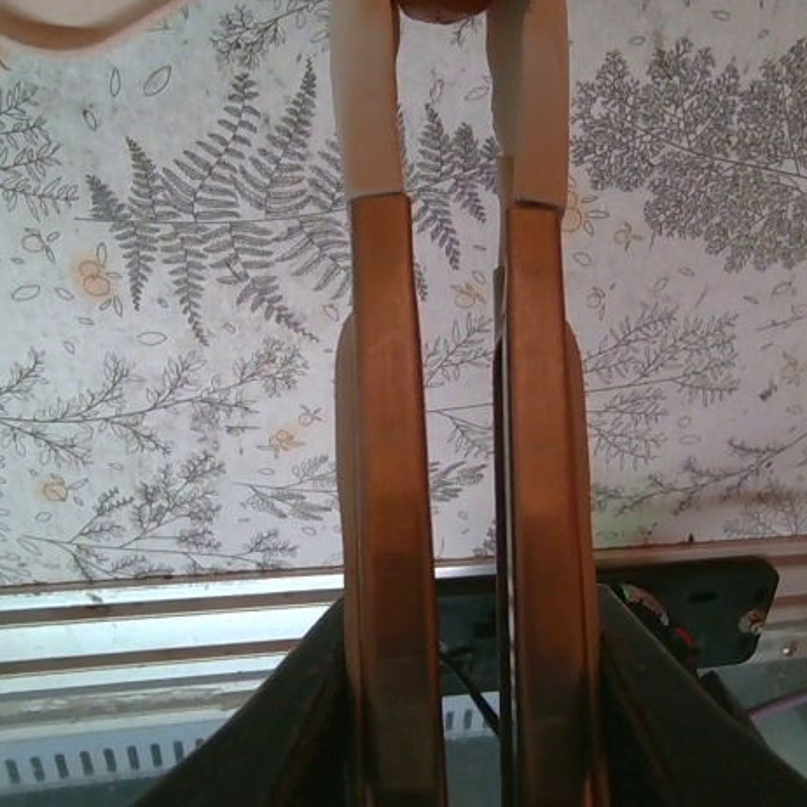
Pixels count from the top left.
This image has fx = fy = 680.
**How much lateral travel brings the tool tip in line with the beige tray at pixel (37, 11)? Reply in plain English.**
Estimate: 13.3 centimetres left.

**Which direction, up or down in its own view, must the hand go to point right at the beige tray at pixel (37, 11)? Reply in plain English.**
I'd say up.

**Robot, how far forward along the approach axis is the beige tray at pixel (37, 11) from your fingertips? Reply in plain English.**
16.7 centimetres from the fingertips.

